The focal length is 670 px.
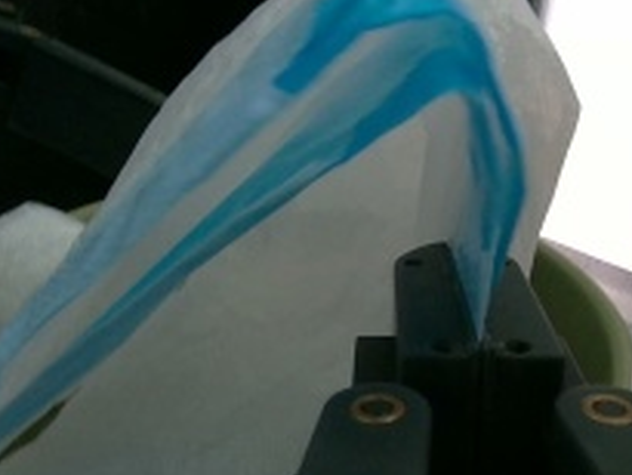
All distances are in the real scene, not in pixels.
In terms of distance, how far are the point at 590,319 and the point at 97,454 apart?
15.7 cm

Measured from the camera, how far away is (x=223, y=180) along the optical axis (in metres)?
0.102

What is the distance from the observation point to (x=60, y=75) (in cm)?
17.5

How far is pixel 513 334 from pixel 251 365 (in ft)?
0.273

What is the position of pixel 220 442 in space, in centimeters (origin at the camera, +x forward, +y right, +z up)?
(15.0, -2.1, -4.5)

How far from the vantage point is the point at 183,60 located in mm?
1442

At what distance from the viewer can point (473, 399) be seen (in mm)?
78

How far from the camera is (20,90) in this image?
0.579 feet

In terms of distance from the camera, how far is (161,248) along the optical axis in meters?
0.106

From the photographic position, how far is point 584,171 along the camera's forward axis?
1.769 meters

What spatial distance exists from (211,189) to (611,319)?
157 millimetres

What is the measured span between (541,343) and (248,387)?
8.7 cm

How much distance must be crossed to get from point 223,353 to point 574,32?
1.731 meters

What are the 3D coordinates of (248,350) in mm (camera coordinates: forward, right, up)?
(154, -15, -26)

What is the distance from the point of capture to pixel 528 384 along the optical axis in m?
0.076

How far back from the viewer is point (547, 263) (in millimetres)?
245

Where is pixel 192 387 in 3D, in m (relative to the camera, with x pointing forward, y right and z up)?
(0.154, -0.027, -0.034)
